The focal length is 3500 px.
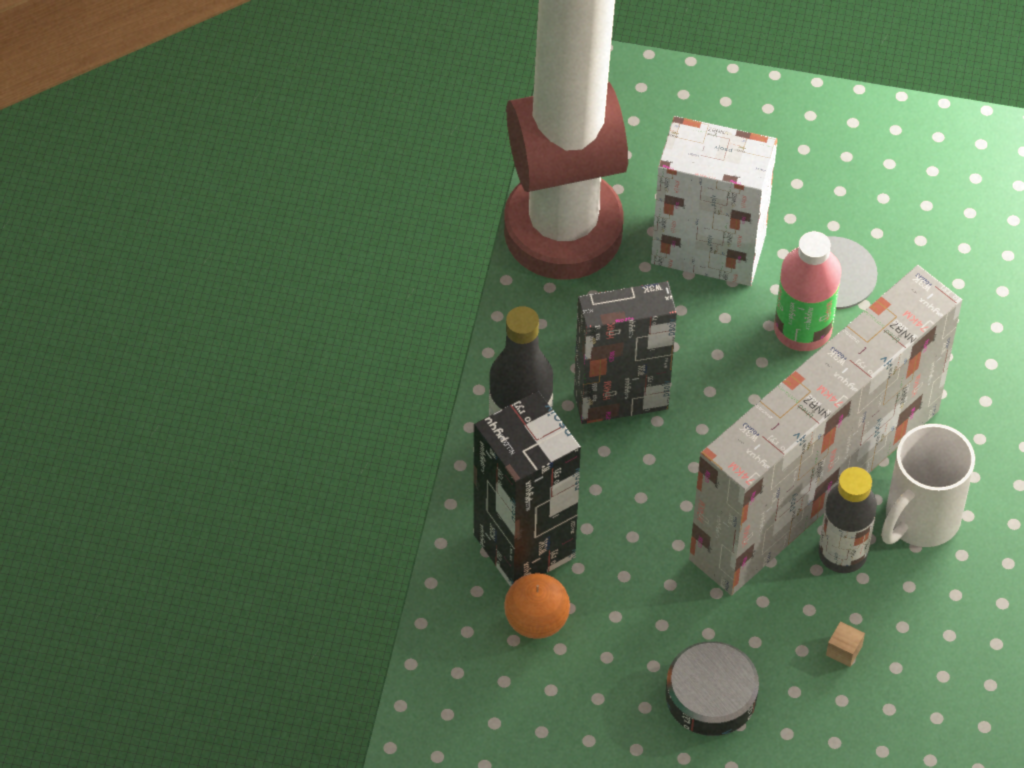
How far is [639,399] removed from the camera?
3402mm

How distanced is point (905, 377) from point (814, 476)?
12.8 cm

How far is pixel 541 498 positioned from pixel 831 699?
0.334 m

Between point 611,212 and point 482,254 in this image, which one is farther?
point 482,254

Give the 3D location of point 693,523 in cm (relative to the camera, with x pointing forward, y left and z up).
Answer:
(327.9, -17.0, -13.1)

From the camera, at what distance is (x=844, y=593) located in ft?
10.891

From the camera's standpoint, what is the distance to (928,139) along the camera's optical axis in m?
3.611

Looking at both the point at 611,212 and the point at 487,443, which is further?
the point at 611,212

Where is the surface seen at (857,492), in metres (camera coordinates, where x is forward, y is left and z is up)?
(3.227, -0.319, -0.100)

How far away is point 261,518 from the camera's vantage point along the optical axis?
4.193 metres

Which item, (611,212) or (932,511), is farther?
(611,212)

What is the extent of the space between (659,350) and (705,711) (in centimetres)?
35.7

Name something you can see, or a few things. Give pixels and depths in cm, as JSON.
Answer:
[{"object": "box", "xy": [822, 428], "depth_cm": 320.4}, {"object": "block", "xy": [845, 644], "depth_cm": 326.1}]

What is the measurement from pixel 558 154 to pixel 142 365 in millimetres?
1088

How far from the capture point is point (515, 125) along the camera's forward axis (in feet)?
11.110

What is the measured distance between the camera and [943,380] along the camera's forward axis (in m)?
3.380

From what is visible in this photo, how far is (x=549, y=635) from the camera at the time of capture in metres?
3.269

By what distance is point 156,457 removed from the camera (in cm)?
423.8
